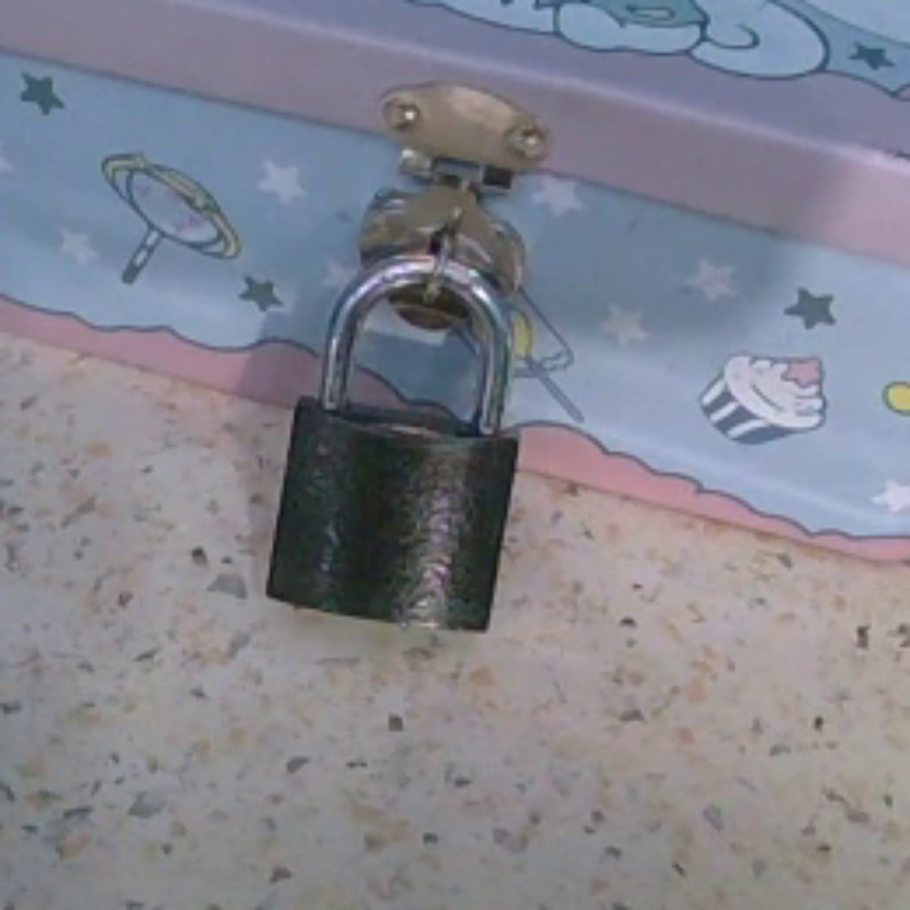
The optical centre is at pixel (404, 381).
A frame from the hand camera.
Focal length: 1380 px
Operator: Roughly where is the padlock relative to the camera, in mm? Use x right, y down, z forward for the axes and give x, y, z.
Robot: -1, 15, 186
